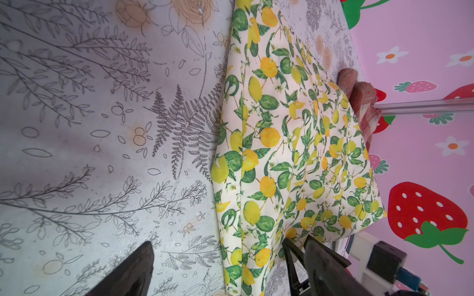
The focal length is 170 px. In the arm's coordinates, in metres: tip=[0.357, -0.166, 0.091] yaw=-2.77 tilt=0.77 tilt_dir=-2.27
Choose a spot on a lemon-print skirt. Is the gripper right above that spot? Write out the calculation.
Lemon-print skirt: pixel (282, 162)
Going straight down, the gripper lands at: (172, 204)
Gap right in the picture ≈ 0.116 m
Gap up in the picture ≈ 0.029 m
Picture right, in the arm's axes = (cos(yaw), sin(yaw)) = (cos(-2.77), sin(-2.77)) = (-0.932, -0.363)
Picture up, in the arm's axes = (-sin(yaw), cos(yaw)) = (0.363, -0.932)
Move = gap right × picture right + gap up × picture up = 0.116 × (-0.932, -0.363) + 0.029 × (0.363, -0.932) = (-0.098, -0.069) m
Target = tip + move = (0.357, -0.166) + (-0.098, -0.069) = (0.259, -0.235) m
Distance to move = √((-0.098)² + (-0.069)²) = 0.120 m
Lined up (within 0.02 m)? 0.120 ≥ 0.02, so no
